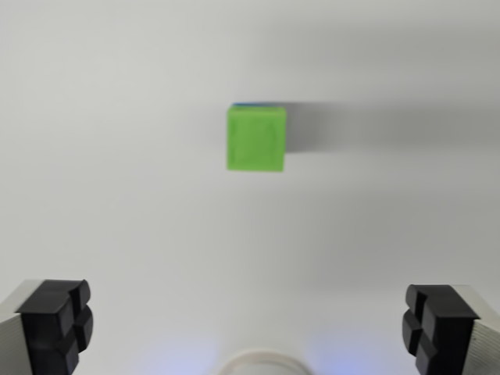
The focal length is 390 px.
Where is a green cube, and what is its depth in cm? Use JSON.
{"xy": [255, 128], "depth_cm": 35.6}
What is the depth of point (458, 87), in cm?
44.7
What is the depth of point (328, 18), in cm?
42.8
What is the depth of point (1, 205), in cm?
48.6
